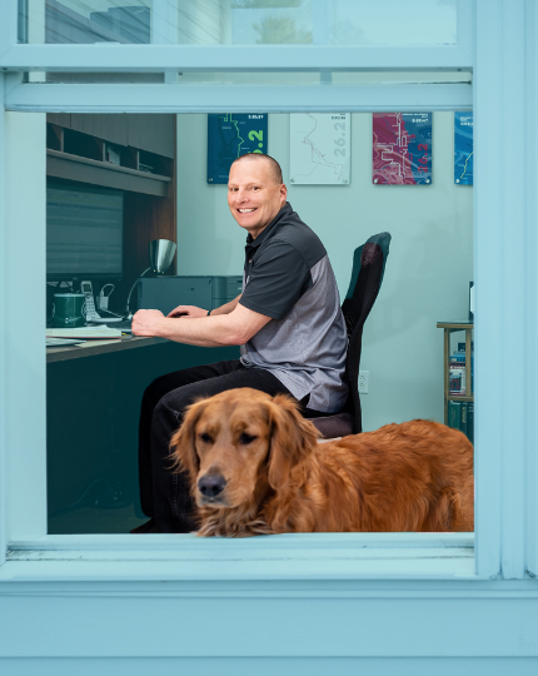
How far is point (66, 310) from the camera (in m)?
2.762
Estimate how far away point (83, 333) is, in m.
2.531
